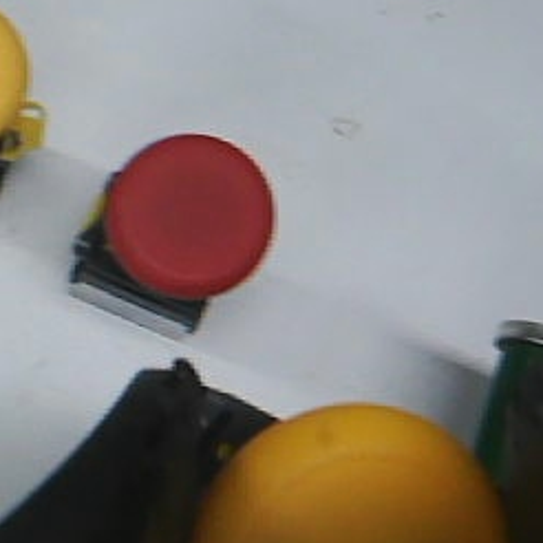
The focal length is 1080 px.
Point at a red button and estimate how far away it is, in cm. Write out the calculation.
Location: (190, 201)
Endpoints: (131, 275), (248, 158)
Span in pixels = √((248 - 131)² + (275 - 158)²) = 165 px
Actual span ≈ 3.8 cm
Distance from the camera = focal length · actual span / span in pixels = 1080 · 3.8 / 165 = 24.9 cm
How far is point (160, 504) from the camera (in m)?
0.103
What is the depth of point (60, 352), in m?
0.297
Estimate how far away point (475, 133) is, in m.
0.356
